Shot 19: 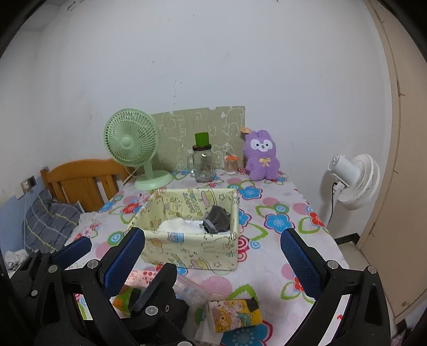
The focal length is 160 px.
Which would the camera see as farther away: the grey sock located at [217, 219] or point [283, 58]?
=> point [283, 58]
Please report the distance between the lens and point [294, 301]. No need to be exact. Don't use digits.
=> one hundred ninety-three millimetres
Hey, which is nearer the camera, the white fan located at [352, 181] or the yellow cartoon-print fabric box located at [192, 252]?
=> the yellow cartoon-print fabric box
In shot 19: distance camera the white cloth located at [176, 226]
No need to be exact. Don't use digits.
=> three hundred fifty-eight millimetres
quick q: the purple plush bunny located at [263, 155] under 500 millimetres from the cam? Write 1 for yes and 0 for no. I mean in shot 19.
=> 0
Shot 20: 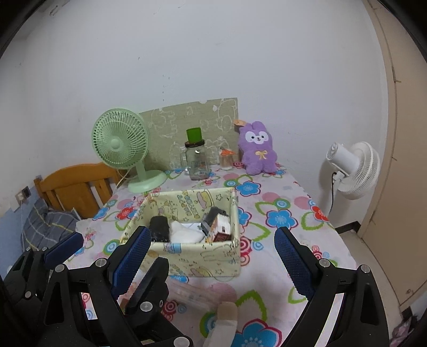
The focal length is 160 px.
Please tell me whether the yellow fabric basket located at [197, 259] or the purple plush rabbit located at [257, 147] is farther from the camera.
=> the purple plush rabbit
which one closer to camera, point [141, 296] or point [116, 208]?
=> point [141, 296]
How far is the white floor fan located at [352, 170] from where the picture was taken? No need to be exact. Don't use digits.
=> five hundred thirty-one millimetres
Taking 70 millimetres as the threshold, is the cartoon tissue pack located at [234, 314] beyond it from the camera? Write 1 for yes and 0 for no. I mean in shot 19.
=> 1
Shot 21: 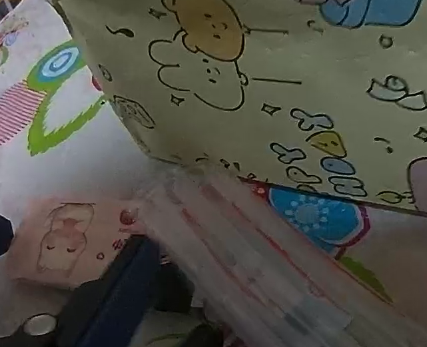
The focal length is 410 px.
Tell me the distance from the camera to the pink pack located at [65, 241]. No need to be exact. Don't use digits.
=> one hundred fifty-eight millimetres
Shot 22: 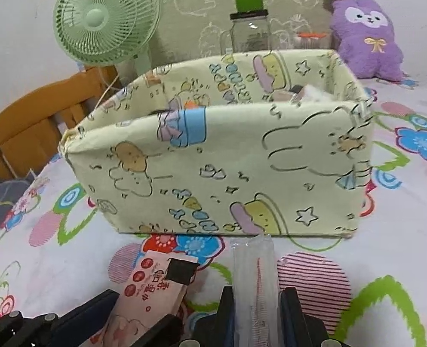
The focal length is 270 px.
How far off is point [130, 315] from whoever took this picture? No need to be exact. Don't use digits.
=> one hundred twenty-eight millimetres
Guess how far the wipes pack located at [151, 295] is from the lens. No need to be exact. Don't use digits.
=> one hundred thirty-six millimetres
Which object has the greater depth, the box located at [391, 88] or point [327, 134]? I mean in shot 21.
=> point [327, 134]
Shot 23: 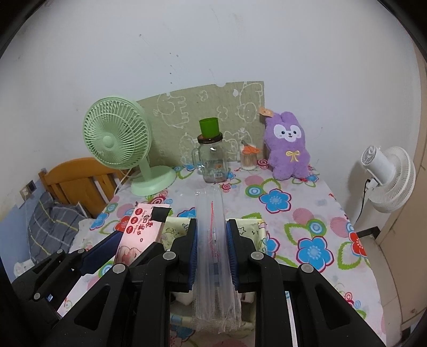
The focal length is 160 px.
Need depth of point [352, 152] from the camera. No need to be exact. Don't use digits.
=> five hundred fifteen millimetres
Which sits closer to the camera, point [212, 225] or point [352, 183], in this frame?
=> point [212, 225]
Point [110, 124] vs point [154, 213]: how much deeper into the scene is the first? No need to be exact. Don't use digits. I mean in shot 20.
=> sixty-four millimetres
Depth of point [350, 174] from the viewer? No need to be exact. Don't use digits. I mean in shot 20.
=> five hundred forty-seven millimetres
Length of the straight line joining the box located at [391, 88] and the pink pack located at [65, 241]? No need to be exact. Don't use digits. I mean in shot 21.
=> one hundred thirty-three millimetres
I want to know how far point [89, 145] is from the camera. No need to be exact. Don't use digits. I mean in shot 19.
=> seven hundred fifteen millimetres
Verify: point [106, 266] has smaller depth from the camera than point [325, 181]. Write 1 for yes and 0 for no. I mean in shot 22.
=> 0
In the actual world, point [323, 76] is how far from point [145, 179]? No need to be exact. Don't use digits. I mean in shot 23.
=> seven hundred twenty-four millimetres
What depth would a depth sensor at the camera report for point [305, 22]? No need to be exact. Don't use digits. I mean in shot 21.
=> eighty-five millimetres
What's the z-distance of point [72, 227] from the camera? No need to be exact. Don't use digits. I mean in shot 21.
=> one hundred sixty-one millimetres
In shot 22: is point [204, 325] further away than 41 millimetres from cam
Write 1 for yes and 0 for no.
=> 1
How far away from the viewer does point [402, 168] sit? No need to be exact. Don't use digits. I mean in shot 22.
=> two hundred four millimetres
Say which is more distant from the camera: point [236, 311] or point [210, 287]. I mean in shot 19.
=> point [210, 287]
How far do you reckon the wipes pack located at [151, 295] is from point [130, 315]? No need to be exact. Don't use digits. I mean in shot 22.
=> seventeen millimetres
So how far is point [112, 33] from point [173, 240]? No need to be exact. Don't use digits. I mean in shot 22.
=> three hundred ninety-two millimetres
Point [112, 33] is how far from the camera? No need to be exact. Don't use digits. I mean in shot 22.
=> three hundred ninety-seven millimetres
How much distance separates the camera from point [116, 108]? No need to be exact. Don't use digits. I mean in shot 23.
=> three hundred fourteen millimetres
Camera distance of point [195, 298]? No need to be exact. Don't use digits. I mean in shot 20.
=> two hundred eight millimetres
